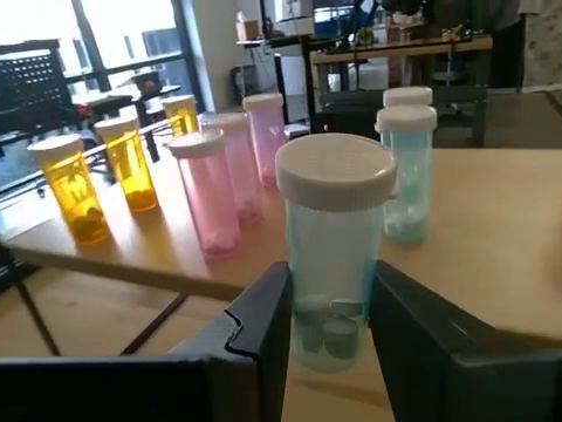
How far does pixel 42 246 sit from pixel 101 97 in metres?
2.64

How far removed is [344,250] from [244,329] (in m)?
0.03

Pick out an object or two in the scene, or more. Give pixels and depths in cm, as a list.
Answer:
- teal bottle (333, 245): 8.7 cm
- teal column (409, 176): 17.4 cm

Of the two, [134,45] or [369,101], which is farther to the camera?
[134,45]

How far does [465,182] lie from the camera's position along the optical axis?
239 mm

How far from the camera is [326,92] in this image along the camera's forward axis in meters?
3.21

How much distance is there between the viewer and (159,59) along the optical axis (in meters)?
4.81

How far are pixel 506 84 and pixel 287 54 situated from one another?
276.1 centimetres

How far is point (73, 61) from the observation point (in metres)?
3.80

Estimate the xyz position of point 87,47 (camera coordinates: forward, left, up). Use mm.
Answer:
(3893, 1952, 1650)

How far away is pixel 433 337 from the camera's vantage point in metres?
0.06

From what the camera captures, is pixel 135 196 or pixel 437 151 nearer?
pixel 135 196

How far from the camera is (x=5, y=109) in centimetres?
190.3

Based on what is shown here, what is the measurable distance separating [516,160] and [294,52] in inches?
132.45

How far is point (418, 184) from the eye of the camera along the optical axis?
177 millimetres

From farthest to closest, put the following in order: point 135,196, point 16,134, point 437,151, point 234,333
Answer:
point 16,134, point 437,151, point 135,196, point 234,333

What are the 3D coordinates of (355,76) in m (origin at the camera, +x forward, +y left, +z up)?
(3.450, -0.685, 1.227)

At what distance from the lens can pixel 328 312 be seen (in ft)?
0.32
